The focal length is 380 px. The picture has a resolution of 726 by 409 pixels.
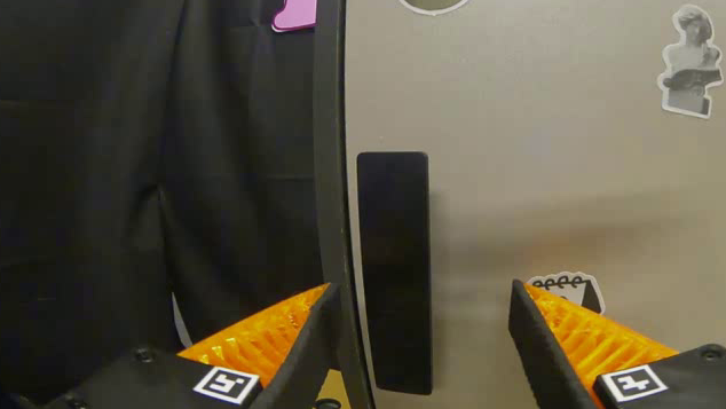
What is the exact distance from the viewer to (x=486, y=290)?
0.17 meters

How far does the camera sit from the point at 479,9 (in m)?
0.14

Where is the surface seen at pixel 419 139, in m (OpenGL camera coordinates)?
(0.026, 0.034, -0.166)

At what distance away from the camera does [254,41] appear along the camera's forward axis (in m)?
0.76

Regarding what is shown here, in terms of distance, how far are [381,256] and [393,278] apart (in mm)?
12

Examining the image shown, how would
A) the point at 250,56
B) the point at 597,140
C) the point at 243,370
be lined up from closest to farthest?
the point at 243,370, the point at 597,140, the point at 250,56

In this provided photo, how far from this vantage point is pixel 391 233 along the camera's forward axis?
147mm

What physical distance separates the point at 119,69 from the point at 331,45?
3.410 ft

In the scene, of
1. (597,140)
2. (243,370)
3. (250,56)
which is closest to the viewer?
(243,370)

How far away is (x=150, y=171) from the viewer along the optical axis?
0.88 m

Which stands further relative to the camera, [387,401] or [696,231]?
[387,401]

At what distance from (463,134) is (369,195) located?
54 millimetres

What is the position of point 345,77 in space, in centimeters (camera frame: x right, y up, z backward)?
(-1.0, 7.2, -17.5)

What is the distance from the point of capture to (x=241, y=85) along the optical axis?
78.3 centimetres

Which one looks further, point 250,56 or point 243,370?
point 250,56

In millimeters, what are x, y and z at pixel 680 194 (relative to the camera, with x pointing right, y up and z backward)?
(143, -3, -121)

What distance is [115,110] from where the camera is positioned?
2.870ft

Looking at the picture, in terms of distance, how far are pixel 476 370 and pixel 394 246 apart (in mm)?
106

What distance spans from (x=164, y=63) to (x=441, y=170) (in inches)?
38.73

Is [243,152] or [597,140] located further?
[243,152]

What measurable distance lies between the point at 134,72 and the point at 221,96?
0.35 metres

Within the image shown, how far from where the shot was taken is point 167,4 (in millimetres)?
814

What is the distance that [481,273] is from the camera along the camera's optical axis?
6.61 inches
